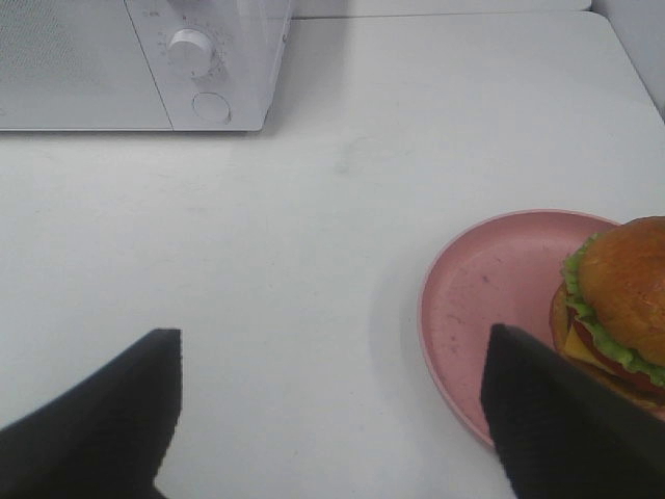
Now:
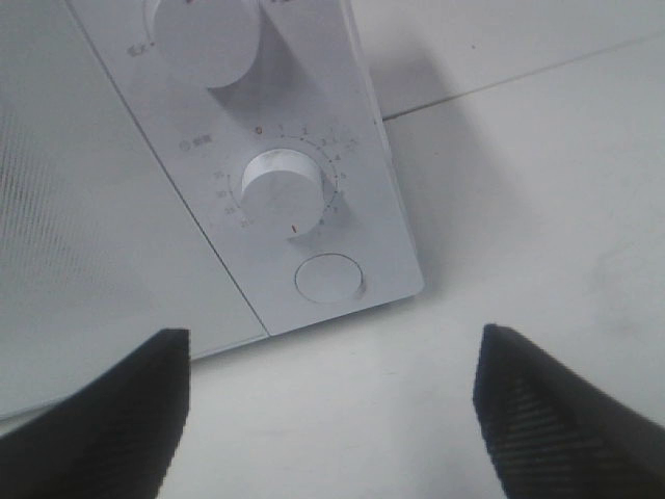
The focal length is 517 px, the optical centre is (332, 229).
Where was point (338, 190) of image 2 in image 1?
[221, 60]
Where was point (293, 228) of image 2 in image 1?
[192, 72]
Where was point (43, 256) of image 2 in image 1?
[56, 47]
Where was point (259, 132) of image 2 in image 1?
[184, 18]
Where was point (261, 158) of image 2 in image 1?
[182, 32]
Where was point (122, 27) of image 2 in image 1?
out of view
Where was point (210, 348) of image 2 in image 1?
[139, 128]
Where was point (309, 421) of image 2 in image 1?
[183, 176]
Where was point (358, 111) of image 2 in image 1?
[236, 24]
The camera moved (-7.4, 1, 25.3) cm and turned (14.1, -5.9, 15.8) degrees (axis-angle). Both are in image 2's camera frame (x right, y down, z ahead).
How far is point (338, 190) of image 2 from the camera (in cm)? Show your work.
Same point in image 1: (221, 60)
Lens distortion: small
With the camera's turn undone = (221, 60) rotated by (-14.1, 5.9, -15.8) degrees = (256, 220)
Disparity in x = 256 - 338 = -82 px
Pixels from centre = 256 - 332 = -76 px
Depth = (focal length * move right - pixels from centre * move ahead) / disparity = (517 * (-7.4) - (-76) * 25.3) / (-82) = (-3825.8 - (-1922.8)) / (-82) = -1903 / (-82) = 23.2 cm
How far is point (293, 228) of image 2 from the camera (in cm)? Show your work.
Same point in image 1: (192, 72)
Lens distortion: small
With the camera's turn undone = (192, 72) rotated by (-14.1, 5.9, -15.8) degrees = (233, 238)
Disparity in x = 233 - 293 = -60 px
Pixels from centre = 233 - 332 = -99 px
Depth = (focal length * move right - pixels from centre * move ahead) / disparity = (517 * (-7.4) - (-99) * 25.3) / (-60) = (-3825.8 - (-2504.7)) / (-60) = -1321.1 / (-60) = 22.0 cm
